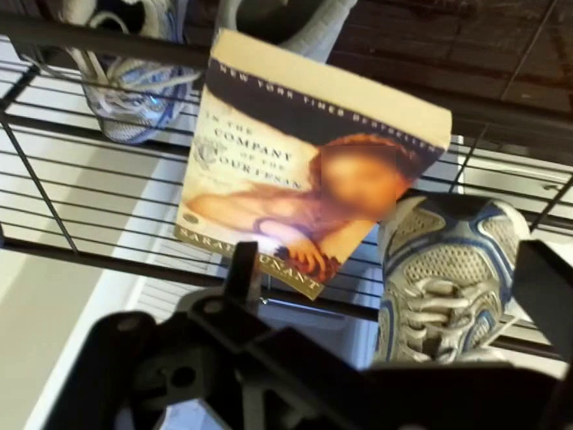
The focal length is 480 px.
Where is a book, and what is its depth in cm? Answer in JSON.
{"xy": [318, 142], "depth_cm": 26.4}
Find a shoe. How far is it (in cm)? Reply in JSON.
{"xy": [451, 235], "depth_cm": 33.2}
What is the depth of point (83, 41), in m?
0.272
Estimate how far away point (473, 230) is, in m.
0.333
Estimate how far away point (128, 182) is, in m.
1.423
